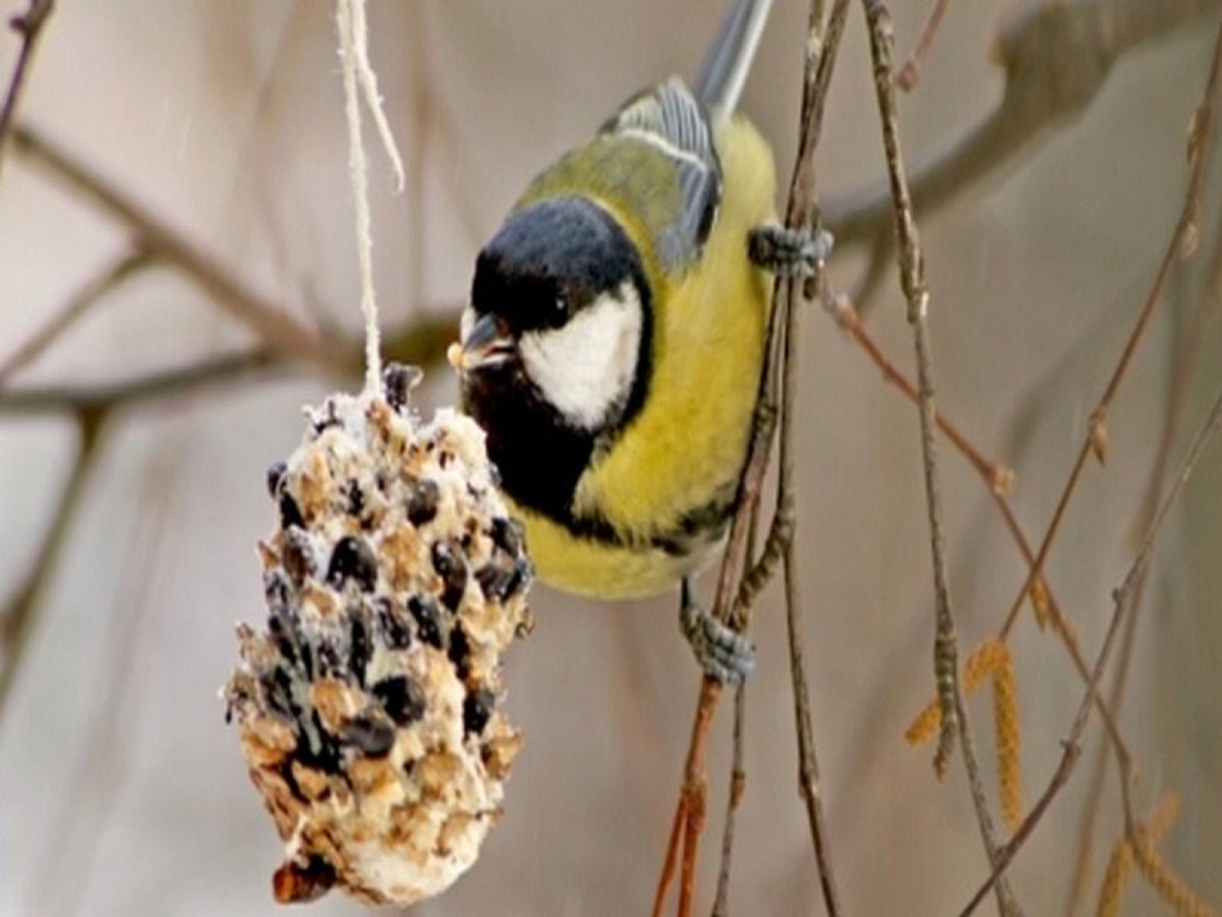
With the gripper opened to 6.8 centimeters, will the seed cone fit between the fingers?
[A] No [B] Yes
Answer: [B] Yes
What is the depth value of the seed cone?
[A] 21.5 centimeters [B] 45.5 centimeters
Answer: [B] 45.5 centimeters
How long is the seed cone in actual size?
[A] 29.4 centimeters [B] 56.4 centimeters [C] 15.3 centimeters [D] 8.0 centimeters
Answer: [D] 8.0 centimeters
